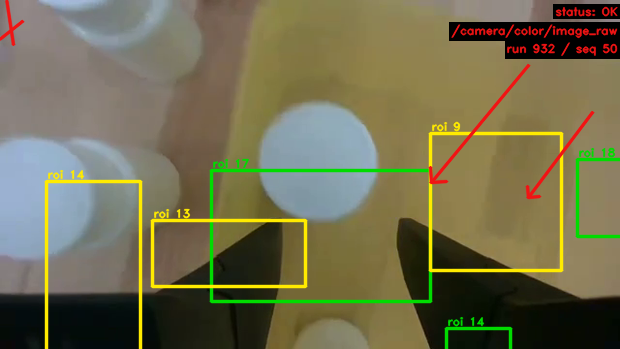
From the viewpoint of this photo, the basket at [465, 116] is 0.171 m away.
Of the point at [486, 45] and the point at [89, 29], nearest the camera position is the point at [89, 29].
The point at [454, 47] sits 0.170 m from the camera.
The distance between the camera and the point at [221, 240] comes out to 0.163 m.
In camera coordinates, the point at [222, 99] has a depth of 0.162 m.
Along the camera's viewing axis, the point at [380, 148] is 0.168 m out.
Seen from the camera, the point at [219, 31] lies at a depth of 0.162 m.
